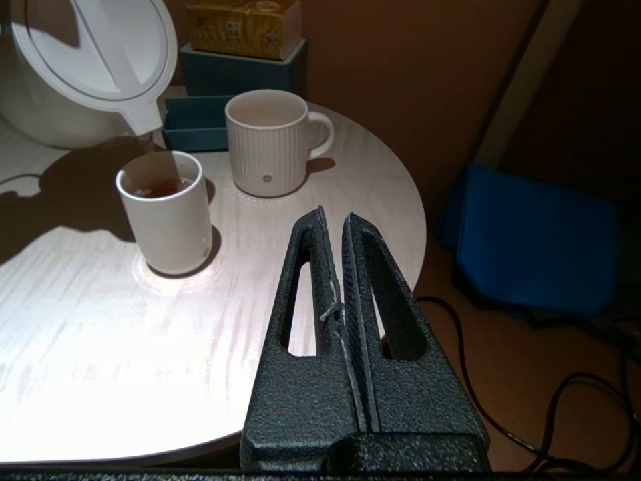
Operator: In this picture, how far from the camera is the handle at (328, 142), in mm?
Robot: The handle at (328, 142) sits about 503 millimeters away.
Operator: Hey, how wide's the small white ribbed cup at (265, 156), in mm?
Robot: Looks like 122 millimeters.
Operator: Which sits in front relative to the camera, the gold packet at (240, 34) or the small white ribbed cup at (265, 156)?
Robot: The small white ribbed cup is nearer the lens.
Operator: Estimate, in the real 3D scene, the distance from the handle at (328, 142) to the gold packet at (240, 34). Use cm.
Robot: Looks like 20.1 centimeters.
